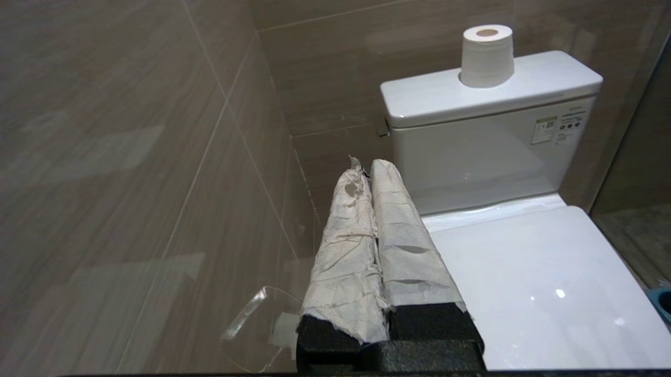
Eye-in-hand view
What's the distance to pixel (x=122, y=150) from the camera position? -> 27.0 cm
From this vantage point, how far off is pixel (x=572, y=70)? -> 68.3 cm
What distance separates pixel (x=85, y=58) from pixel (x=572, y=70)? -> 81.3 cm
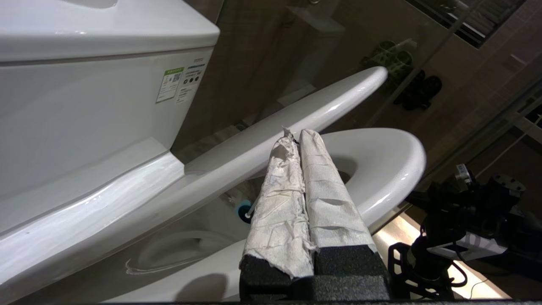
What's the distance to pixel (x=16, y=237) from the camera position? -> 38.6 cm
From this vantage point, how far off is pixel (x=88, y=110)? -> 34.1 cm
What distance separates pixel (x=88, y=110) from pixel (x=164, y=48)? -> 13.1 cm
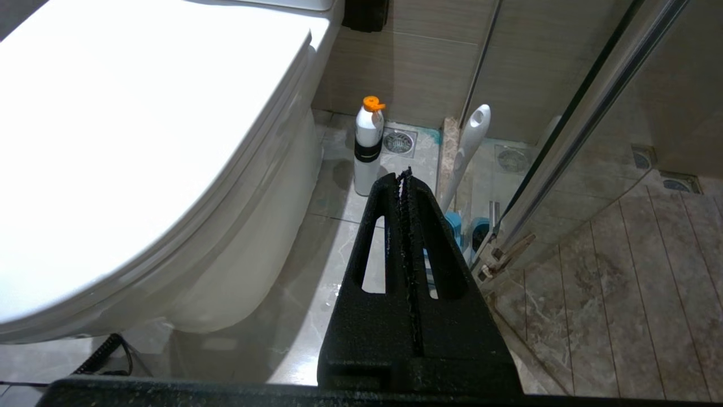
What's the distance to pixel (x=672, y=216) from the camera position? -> 84.0 cm
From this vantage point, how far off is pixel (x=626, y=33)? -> 23.2 cm
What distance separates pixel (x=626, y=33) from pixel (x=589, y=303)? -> 62.4 cm
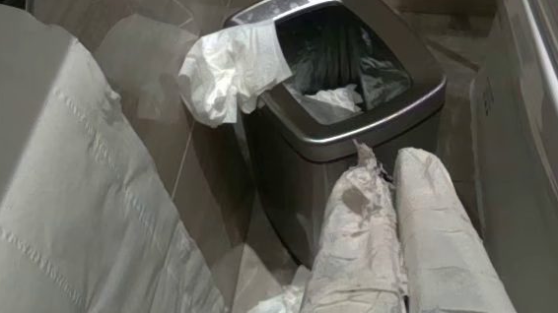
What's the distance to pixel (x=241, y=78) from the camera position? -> 63.2 cm
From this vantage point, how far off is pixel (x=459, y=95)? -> 101.7 cm
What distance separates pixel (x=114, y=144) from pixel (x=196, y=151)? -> 41.5 cm
